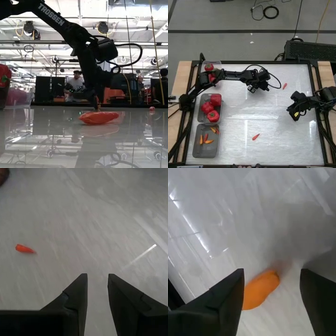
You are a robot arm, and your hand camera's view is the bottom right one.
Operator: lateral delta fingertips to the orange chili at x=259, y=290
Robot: That's 0.011 metres to the left.
